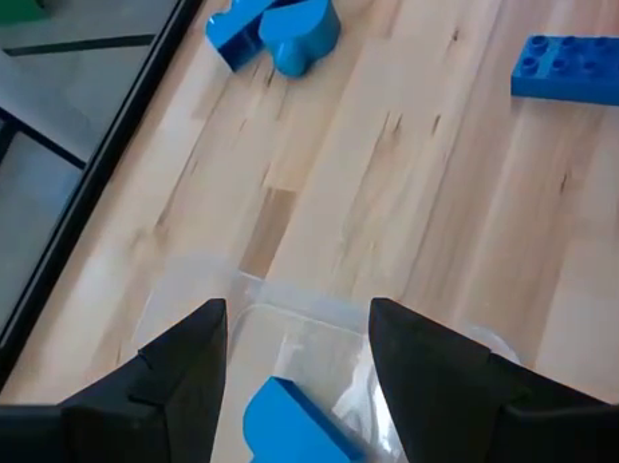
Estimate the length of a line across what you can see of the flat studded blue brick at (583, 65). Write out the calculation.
Physical size ≈ 3.8 cm
Edges: (582, 102), (584, 37)
Apparent size = √((584 − 582)² + (102 − 37)²) = 65 px
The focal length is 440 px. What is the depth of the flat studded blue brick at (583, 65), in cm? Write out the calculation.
Depth = focal length × physical size / apparent size = 440 × 3.8 / 65 = 25.7 cm
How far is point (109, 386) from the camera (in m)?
0.064
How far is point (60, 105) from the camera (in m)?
1.364
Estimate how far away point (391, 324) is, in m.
0.090
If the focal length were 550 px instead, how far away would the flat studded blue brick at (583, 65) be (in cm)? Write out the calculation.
Depth = focal length × physical size / apparent size = 550 × 3.8 / 65 = 32.2 cm
